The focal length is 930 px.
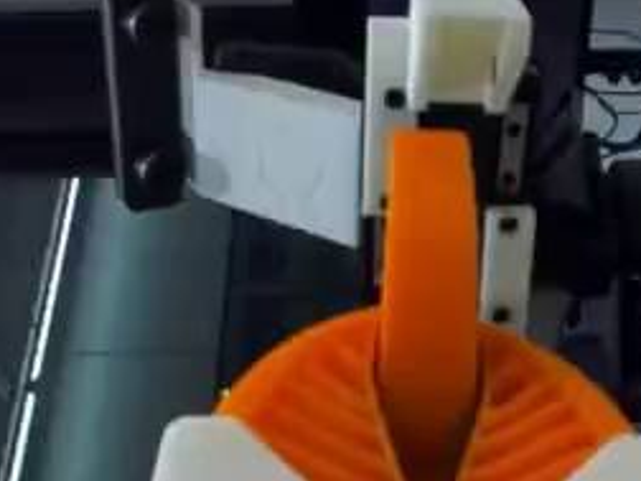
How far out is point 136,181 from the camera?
426 mm

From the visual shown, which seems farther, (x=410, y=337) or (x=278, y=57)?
(x=278, y=57)

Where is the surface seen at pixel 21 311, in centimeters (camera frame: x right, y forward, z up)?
(-98.5, 318.9, -24.0)

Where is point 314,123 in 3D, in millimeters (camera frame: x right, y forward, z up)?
(-2, 375, 47)

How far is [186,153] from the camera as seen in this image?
0.420 m

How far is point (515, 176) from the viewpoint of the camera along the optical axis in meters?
0.355

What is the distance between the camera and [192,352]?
313.9 cm

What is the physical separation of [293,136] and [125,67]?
81 millimetres

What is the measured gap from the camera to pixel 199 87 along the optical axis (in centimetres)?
40.7

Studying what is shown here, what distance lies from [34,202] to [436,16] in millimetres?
3358

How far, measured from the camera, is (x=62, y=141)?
349.7 centimetres

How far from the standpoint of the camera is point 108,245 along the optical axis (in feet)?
11.327

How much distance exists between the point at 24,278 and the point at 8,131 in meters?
0.565

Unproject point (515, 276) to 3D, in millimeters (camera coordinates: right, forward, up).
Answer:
(76, 360, -14)

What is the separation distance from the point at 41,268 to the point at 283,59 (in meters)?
3.027

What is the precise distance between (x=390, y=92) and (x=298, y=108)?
2.27 inches

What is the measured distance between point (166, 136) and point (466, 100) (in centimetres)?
15.6

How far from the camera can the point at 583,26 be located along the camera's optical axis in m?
0.998

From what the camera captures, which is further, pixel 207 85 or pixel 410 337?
pixel 207 85

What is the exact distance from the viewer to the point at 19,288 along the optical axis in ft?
10.652
